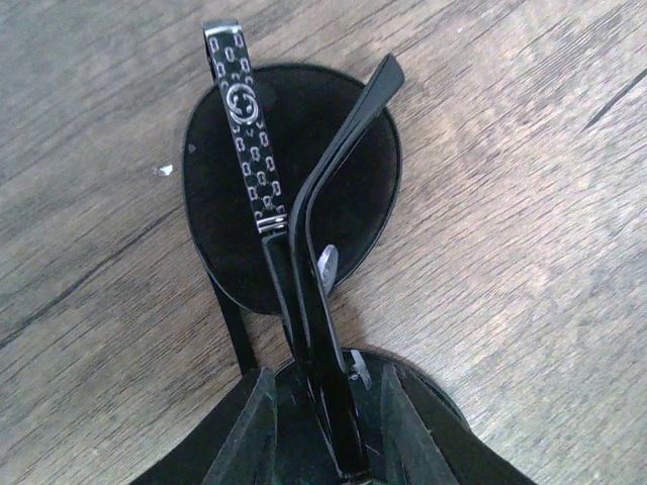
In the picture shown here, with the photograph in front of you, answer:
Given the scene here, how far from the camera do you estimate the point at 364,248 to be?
0.107m

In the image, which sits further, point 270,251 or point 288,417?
point 288,417

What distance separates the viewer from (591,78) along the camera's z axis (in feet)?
0.375

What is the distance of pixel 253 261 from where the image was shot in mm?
104

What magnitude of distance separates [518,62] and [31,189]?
0.134 m

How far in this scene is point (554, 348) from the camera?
0.383ft

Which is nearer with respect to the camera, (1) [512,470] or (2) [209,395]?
(1) [512,470]

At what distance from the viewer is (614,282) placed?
118 millimetres

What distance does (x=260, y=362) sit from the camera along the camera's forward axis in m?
0.107

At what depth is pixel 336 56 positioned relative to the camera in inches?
4.15

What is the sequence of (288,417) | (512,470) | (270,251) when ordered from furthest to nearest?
(288,417) → (270,251) → (512,470)

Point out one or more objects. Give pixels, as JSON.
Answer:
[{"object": "sunglasses", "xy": [293, 202]}]

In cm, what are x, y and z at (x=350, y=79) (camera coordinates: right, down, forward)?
(0.6, -4.3, 10.1)

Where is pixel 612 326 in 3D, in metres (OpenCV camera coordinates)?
(0.086, 0.025, 0.119)

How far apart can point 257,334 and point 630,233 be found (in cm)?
11.4

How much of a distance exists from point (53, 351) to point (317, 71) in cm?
9.9

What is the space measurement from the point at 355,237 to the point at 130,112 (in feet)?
0.216

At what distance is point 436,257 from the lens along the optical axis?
0.365 feet
